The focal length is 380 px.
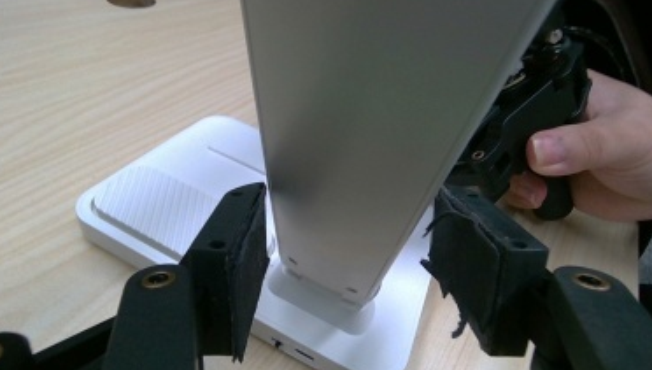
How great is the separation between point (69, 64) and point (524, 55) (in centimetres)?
31.9

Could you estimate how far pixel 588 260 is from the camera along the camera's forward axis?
24.3cm

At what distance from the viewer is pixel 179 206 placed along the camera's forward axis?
0.626 feet

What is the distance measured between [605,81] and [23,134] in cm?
33.1

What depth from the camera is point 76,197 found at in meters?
0.201

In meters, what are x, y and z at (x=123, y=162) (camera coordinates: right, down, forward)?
(-0.123, -0.014, 0.228)

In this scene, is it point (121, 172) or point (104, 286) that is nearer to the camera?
point (104, 286)

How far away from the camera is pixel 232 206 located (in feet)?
0.288

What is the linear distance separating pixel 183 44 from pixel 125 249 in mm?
249

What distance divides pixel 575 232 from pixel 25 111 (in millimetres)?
378

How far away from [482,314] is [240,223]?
0.177 feet

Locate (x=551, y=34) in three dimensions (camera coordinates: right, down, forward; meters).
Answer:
(0.103, -0.069, 0.176)

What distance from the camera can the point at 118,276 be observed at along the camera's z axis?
17.3cm

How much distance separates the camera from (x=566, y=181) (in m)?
0.237

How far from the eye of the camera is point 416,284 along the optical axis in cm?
18.4

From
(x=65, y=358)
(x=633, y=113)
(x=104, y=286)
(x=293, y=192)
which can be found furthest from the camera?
(x=633, y=113)

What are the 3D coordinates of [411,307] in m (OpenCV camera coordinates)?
(0.039, 0.057, 0.174)

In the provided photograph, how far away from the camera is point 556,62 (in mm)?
177

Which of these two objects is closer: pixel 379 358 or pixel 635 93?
pixel 379 358

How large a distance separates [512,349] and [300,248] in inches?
2.65

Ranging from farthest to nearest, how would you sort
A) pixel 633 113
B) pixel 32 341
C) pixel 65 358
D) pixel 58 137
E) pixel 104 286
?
pixel 58 137, pixel 633 113, pixel 104 286, pixel 32 341, pixel 65 358

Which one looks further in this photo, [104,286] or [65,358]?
[104,286]

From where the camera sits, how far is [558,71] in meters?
0.177
